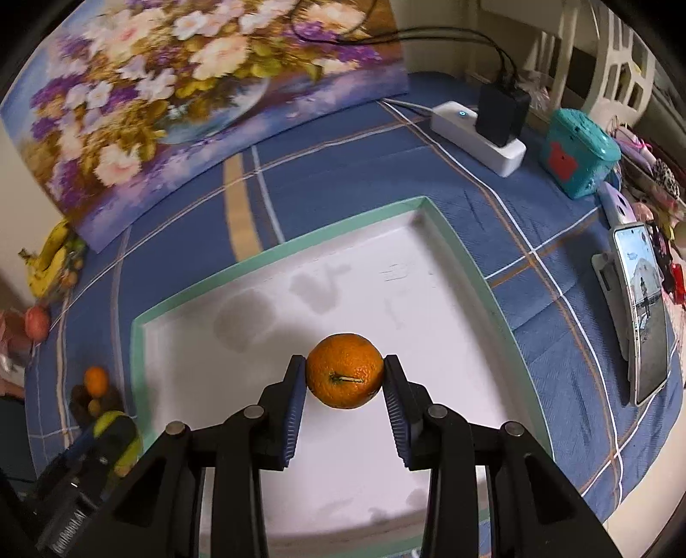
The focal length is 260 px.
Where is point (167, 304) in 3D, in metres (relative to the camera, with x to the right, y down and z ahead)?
(-0.156, 0.009, 0.200)

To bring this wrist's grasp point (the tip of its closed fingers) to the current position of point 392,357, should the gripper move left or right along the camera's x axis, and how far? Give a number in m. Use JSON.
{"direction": "right", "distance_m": 0.020}

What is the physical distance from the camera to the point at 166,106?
8.44 inches

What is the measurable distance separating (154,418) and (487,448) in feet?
0.822

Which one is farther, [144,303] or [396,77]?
[396,77]

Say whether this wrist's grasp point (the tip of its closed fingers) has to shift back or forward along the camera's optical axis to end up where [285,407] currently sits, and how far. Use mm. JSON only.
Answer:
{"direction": "back", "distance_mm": 52}

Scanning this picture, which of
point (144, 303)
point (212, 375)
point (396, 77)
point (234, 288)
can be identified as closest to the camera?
point (212, 375)

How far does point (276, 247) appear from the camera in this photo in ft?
0.637

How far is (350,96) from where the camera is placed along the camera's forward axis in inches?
11.57

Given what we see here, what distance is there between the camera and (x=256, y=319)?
0.205m

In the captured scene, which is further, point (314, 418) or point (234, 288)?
point (234, 288)

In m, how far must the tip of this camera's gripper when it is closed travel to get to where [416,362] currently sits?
0.067

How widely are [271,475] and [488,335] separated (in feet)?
0.614

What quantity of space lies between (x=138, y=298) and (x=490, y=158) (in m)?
0.424

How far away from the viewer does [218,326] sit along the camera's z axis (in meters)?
0.208

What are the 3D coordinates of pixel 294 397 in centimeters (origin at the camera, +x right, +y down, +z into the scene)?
(-1.6, 3.5, 8.3)

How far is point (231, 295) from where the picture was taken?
216mm

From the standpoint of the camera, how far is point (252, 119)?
0.914 feet

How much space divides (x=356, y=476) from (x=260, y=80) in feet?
1.381

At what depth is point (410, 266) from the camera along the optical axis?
200 millimetres

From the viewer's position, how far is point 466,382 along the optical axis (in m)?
0.160

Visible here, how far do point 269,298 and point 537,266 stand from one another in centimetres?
23.2

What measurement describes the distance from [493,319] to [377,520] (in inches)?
6.36

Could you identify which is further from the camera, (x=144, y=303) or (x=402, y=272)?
(x=144, y=303)

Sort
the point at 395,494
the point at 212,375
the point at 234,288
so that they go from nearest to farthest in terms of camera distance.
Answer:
the point at 395,494
the point at 212,375
the point at 234,288

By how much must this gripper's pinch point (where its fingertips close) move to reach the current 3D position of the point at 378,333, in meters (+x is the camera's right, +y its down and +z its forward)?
(0.025, -0.009, 0.055)

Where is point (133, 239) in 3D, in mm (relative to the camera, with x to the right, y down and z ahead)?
(-303, -80, 288)
